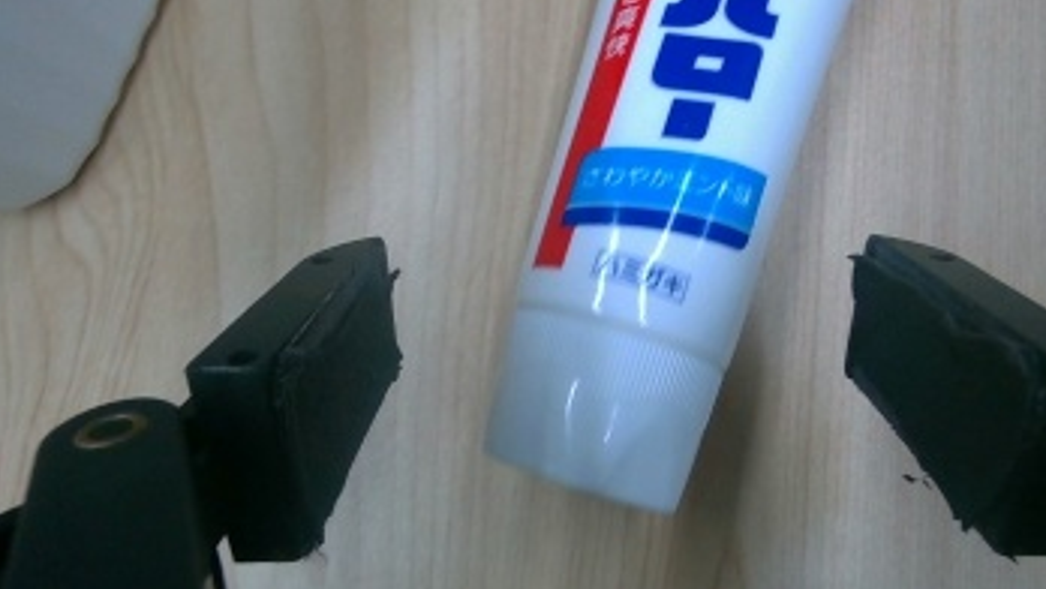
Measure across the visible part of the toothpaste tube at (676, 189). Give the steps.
True span ≈ 3.9 cm
Edge pixels: (560, 150), (773, 223)
Apparent span = √((773 − 560)² + (223 − 150)²) = 225 px
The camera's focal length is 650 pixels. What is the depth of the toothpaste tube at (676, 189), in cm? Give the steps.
Distance from the camera = focal length × true span / apparent span = 650 × 3.9 / 225 = 11.3 cm
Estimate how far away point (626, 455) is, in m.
0.104
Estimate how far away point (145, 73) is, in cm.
15.6
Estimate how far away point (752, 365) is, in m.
0.136
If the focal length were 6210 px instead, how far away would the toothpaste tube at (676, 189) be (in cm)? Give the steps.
Distance from the camera = focal length × true span / apparent span = 6210 × 3.9 / 225 = 107.6 cm
